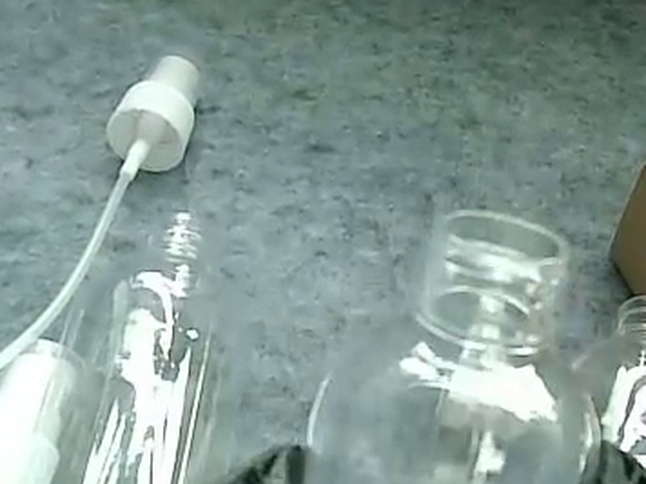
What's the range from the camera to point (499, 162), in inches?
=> 10.9 in
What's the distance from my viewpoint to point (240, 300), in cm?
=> 23.2 cm
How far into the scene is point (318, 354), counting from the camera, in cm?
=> 22.1 cm
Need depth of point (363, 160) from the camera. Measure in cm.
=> 27.4 cm
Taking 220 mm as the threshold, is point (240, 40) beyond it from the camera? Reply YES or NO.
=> YES
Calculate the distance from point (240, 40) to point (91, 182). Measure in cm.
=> 8.7 cm
